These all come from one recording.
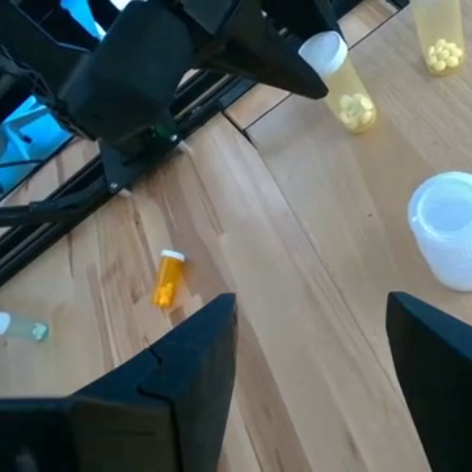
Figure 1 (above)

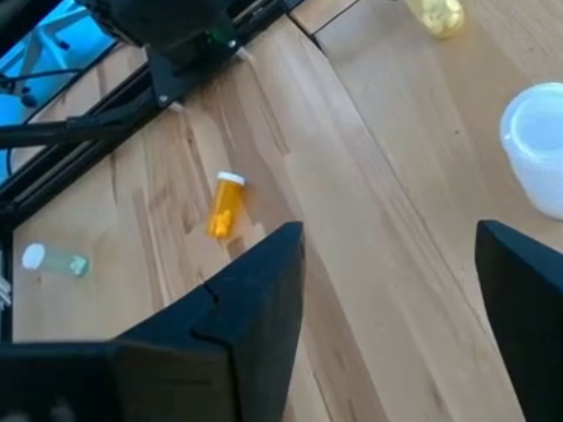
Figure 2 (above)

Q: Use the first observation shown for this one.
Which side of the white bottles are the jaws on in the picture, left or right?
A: left
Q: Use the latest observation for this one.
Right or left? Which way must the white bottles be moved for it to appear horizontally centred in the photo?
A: left
